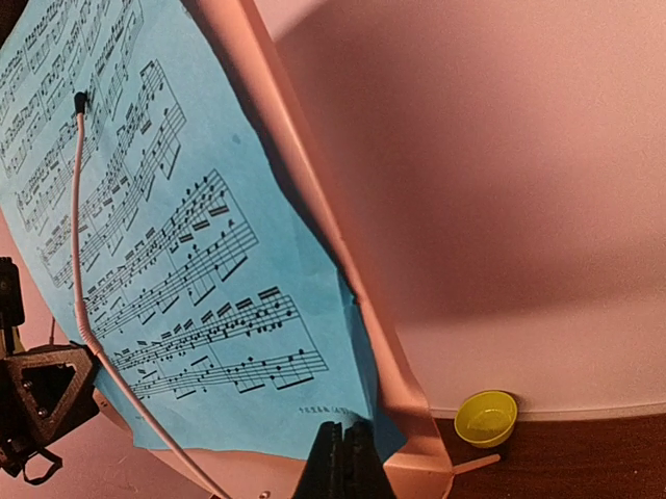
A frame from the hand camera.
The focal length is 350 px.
- Say whether the larger blue sheet at pixel <186, 260> is located less than 7 centimetres from the camera that shot this.
- no
- What's the straight distance from the point at <506, 410> over to the point at <114, 462>?
- approx. 83.7 centimetres
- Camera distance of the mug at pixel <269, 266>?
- mug not found
- I'd like the distance from the camera to the small lime-green bowl.
- approx. 55.9 centimetres
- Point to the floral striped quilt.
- not in view
